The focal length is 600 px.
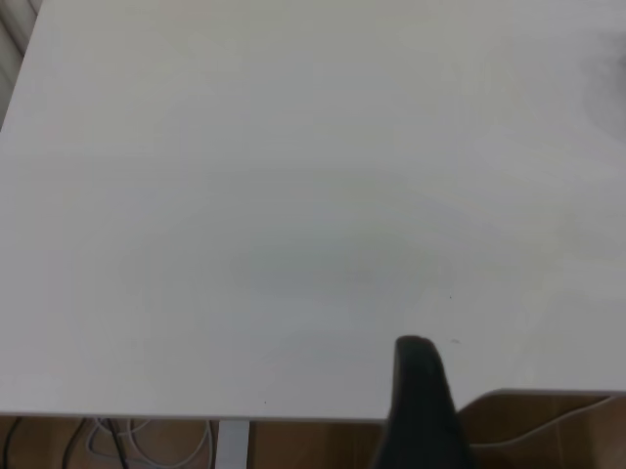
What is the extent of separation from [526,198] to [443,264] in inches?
3.85

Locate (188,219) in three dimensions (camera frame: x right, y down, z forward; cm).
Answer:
(-11.4, -1.9, 52.1)

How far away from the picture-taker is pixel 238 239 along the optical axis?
51.1 centimetres

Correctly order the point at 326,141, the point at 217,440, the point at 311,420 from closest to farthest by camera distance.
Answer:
the point at 311,420 → the point at 326,141 → the point at 217,440

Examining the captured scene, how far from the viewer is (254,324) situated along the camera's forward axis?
478mm

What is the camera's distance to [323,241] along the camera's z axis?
508mm

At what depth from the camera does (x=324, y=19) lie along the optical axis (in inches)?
24.30

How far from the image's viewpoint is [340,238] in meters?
0.510

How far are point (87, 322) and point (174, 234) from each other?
10.0 cm

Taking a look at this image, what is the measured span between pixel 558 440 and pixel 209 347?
3.608 feet

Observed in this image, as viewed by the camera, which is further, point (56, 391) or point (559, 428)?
point (559, 428)

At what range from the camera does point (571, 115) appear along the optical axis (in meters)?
0.558

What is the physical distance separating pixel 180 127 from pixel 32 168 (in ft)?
0.447

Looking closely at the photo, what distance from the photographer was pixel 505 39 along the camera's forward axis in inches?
23.60

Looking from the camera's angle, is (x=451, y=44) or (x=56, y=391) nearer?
(x=56, y=391)

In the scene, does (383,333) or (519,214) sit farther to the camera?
(519,214)

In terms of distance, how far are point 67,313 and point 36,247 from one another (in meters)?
0.070

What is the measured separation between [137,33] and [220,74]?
10.4 cm

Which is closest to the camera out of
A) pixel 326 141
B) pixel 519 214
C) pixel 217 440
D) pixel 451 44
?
pixel 519 214

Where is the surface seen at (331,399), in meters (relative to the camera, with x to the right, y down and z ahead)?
(0.009, 0.119, 0.452)

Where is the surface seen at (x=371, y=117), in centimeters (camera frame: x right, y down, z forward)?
(4.8, -11.7, 56.3)

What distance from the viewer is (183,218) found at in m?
0.522

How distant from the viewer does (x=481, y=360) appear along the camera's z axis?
1.517 ft
